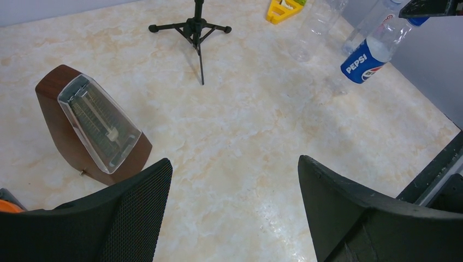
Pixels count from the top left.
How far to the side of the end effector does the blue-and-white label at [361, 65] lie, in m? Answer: About 0.256 m to the right.
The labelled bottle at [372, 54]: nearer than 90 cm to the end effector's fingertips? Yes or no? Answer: Yes.
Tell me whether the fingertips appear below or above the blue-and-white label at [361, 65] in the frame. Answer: The fingertips appear below the blue-and-white label at [361, 65] in the frame.
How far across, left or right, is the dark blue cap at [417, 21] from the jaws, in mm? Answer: Just about 300 mm to the right.
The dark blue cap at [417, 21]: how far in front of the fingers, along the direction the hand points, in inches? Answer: Around 12.1 in to go.
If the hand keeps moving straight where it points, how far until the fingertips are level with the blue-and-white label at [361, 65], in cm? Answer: About 33.0 cm, forward only.
